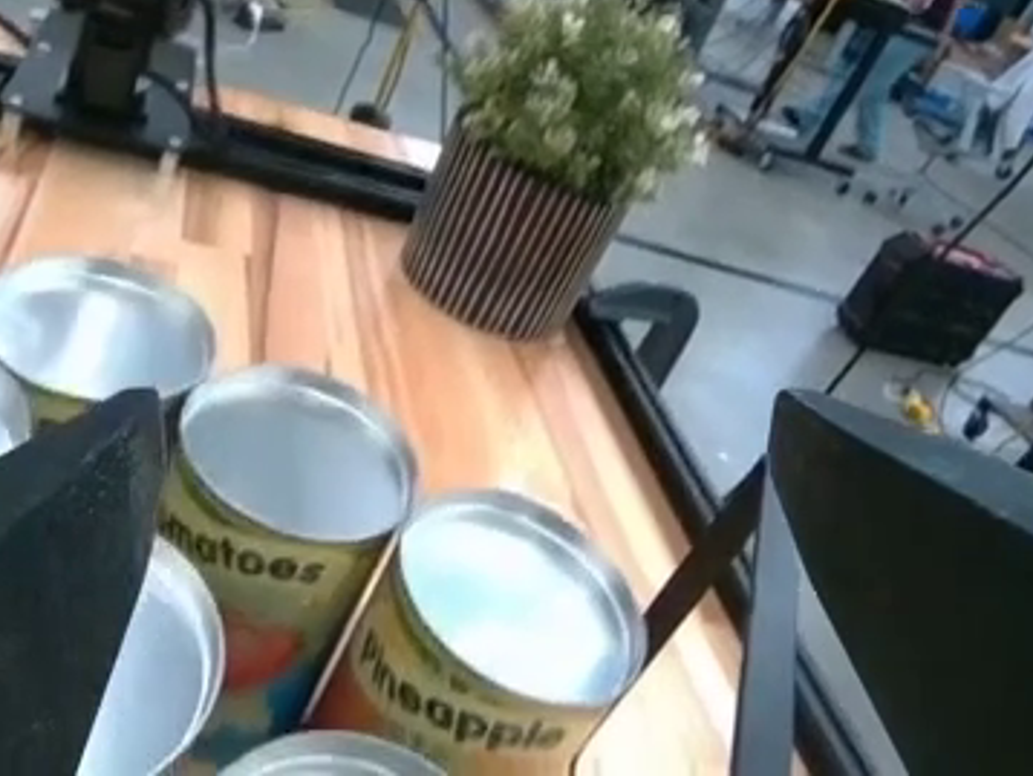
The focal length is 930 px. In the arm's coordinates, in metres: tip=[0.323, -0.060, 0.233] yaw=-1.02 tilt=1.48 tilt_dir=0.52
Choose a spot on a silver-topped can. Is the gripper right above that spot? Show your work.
Silver-topped can: pixel (90, 324)
Going straight down, the gripper lands: below the picture
Offset right in the picture ≈ -0.067 m
Offset up in the picture ≈ 0.142 m
Picture right, in the arm's axes = (cos(yaw), sin(yaw)) = (cos(-1.02), sin(-1.02)) = (0.523, -0.852)
Picture up, in the arm's axes = (-sin(yaw), cos(yaw)) = (0.852, 0.523)
Move = offset right * picture right + offset up * picture up = -0.067 * (0.523, -0.852) + 0.142 * (0.852, 0.523) = (0.086, 0.131) m
New position = tip + move = (0.323, -0.060) + (0.086, 0.131) = (0.409, 0.071) m
Distance to move = sqrt(0.086^2 + 0.131^2) = 0.157 m
Lined up (within 0.02 m)? 0.157 >= 0.02, so no
